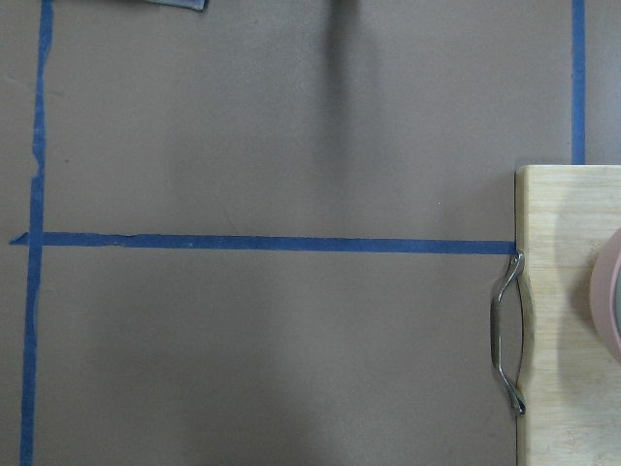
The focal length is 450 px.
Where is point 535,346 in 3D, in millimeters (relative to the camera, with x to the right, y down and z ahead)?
(157, 81, 316)

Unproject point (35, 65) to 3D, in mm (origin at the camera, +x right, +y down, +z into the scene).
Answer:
(-204, -123, 330)

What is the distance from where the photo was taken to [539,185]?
0.318 meters

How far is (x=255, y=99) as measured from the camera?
1.091 feet

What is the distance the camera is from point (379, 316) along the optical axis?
330 mm

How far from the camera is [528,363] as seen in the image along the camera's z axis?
0.319m

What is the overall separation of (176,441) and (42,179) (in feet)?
0.704

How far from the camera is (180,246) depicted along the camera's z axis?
32.9 cm

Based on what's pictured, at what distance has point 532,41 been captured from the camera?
33.7 centimetres

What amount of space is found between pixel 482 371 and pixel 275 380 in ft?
0.501

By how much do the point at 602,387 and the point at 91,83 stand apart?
1.404 ft

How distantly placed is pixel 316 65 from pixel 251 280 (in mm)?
166

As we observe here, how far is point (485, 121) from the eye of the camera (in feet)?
1.099

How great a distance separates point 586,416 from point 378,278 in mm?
173

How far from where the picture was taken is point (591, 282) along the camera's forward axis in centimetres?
29.7

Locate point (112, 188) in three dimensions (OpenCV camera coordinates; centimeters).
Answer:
(-14.6, -3.1, 32.9)

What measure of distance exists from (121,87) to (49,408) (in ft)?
0.786

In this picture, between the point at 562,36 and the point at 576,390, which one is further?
the point at 562,36

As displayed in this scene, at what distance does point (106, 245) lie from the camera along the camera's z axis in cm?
32.8
